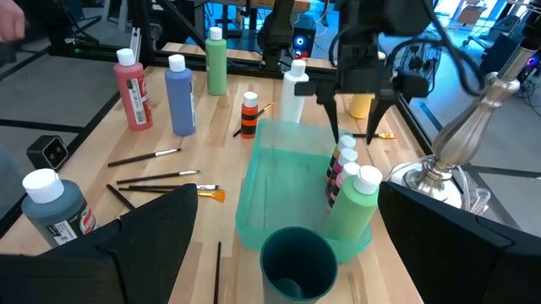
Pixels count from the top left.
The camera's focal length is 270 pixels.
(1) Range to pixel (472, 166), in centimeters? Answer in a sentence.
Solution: Pixel (472, 166) sits 199.6 cm from the camera.
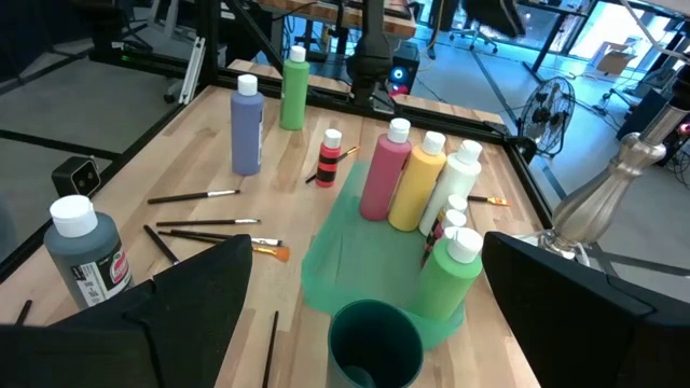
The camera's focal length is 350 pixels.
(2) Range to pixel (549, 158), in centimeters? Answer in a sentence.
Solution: Pixel (549, 158) sits 275.2 cm from the camera.
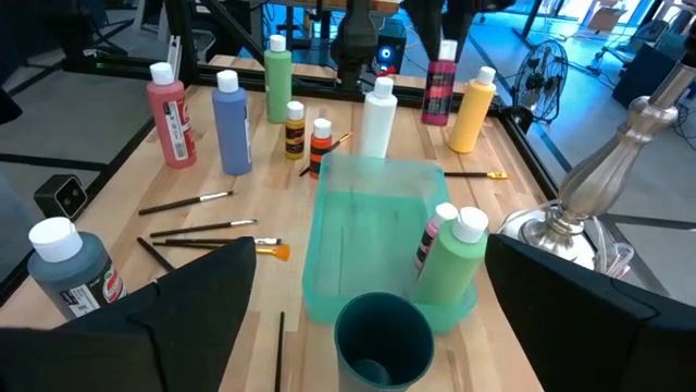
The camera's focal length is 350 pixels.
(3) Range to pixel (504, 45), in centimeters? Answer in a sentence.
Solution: Pixel (504, 45) sits 400.6 cm from the camera.
